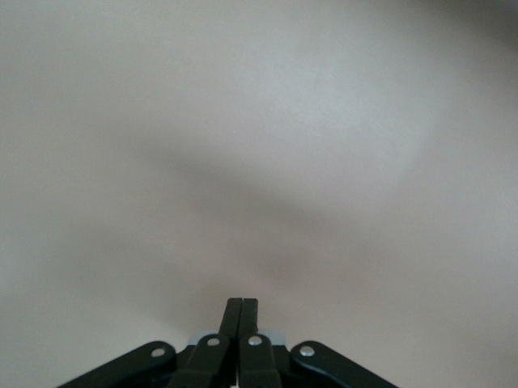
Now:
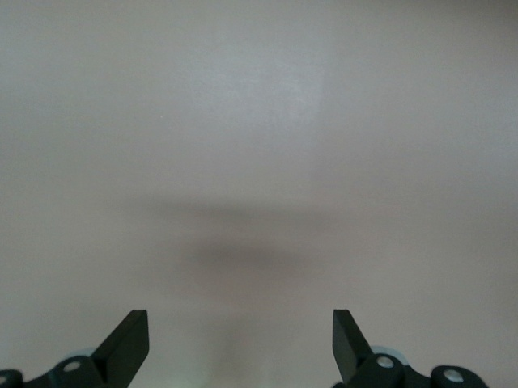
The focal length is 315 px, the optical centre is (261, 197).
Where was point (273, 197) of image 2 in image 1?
[312, 256]
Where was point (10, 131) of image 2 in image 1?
[74, 90]
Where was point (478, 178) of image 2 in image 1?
out of view
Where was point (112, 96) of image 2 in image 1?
[190, 95]
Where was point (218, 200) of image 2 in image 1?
[257, 238]
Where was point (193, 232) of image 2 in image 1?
[218, 258]
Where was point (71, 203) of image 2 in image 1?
[107, 184]
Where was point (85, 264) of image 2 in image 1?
[98, 247]
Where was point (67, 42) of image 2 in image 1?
[167, 23]
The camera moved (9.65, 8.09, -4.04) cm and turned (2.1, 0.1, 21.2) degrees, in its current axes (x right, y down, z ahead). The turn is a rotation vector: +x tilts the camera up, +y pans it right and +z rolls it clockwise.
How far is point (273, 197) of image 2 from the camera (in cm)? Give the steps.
Same point in image 1: (312, 256)
Lens distortion: small
Corrected for the turn = (312, 256) rotated by (-2.1, -0.1, -21.2) degrees = (332, 245)
Disparity in x = 332 - 273 = 59 px
Pixels from centre = 332 - 261 = 71 px
Depth = (focal length * move right - pixels from centre * move ahead) / disparity = (315 * 9.65 - 71 * (-4.04)) / 59 = (3039.75 - (-286.84)) / 59 = 3326.59 / 59 = 56.4 cm
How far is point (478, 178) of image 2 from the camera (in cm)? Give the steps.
Same point in image 1: out of view, so can't triangulate
Estimated depth ≈ 56.0 cm
